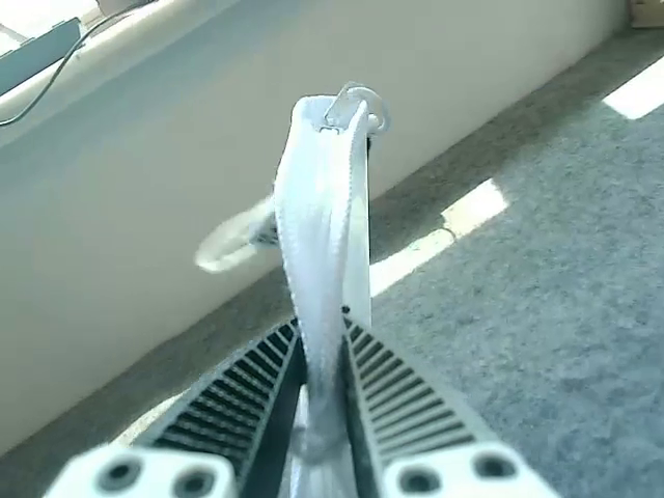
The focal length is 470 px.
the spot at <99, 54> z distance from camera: 37 centimetres
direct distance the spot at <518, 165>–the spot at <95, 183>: 39 centimetres
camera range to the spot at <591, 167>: 39 centimetres
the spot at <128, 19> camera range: 37 centimetres
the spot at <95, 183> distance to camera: 44 centimetres
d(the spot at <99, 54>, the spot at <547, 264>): 37 centimetres
